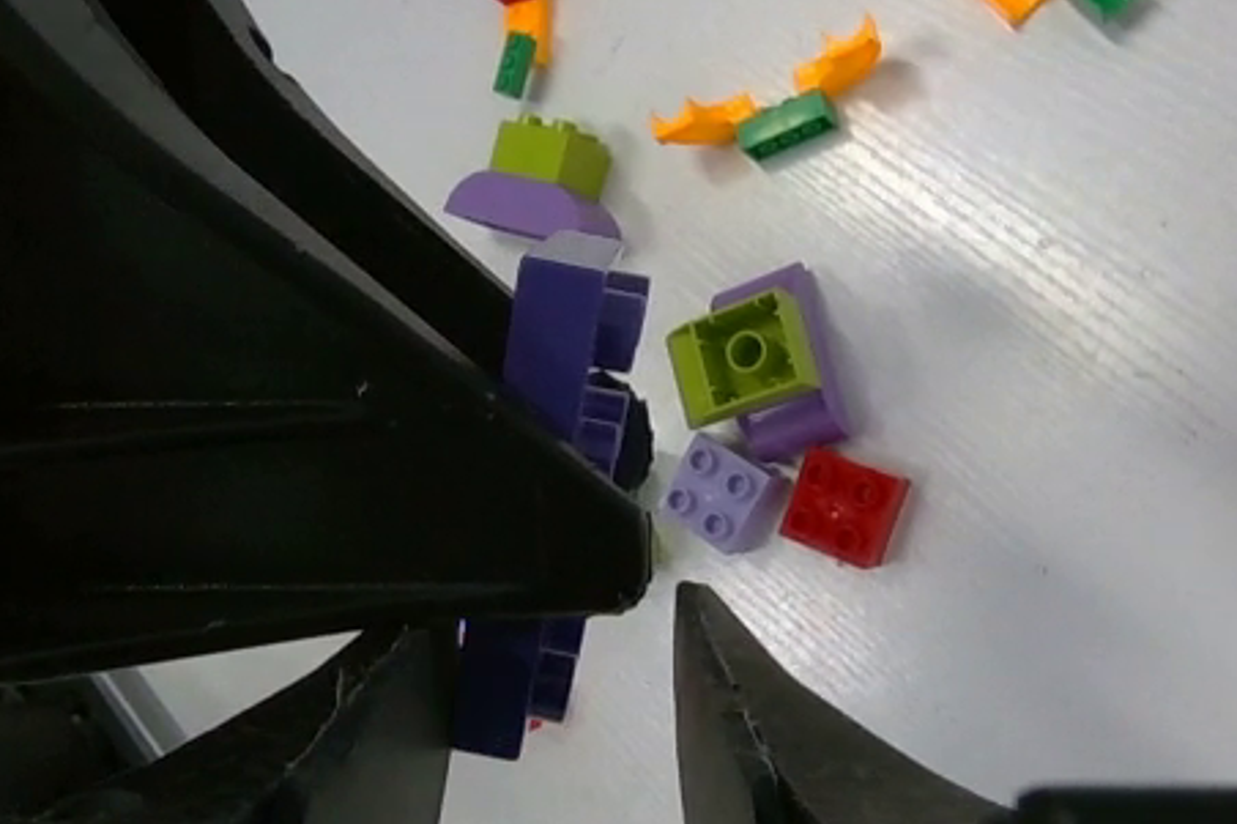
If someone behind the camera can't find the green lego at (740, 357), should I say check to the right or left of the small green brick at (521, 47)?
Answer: Right.
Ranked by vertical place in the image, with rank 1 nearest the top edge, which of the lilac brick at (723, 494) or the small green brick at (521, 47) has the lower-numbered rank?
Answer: The small green brick.
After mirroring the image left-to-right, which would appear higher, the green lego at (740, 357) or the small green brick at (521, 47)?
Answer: The small green brick.
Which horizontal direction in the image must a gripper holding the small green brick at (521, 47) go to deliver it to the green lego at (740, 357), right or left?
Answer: Right.
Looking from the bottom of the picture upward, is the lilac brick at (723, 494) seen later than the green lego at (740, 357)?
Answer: No.
